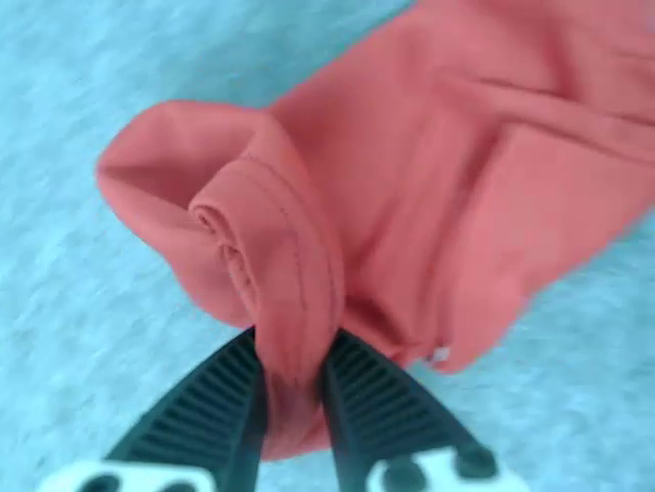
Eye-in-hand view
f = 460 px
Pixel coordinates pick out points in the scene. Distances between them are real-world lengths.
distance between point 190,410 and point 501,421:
18 centimeters
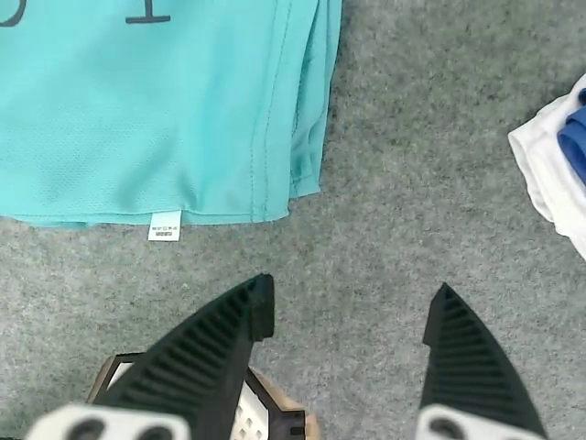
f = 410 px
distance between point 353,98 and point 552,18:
11 centimeters
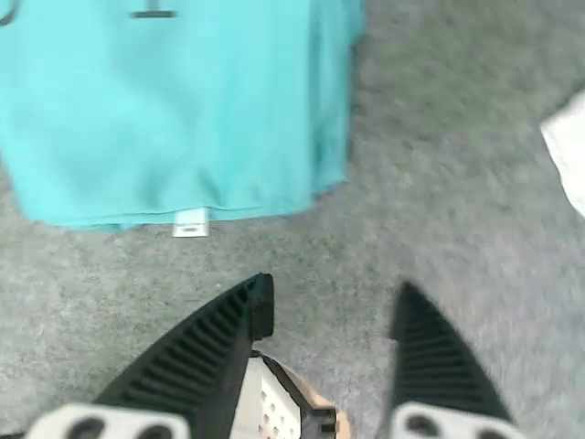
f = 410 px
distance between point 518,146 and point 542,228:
5 centimeters
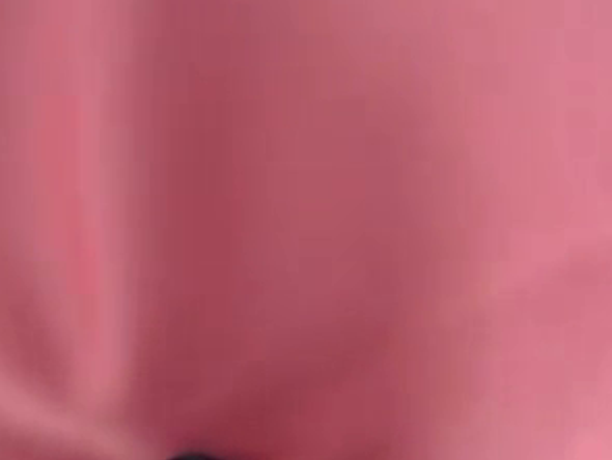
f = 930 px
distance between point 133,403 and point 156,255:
2 centimeters
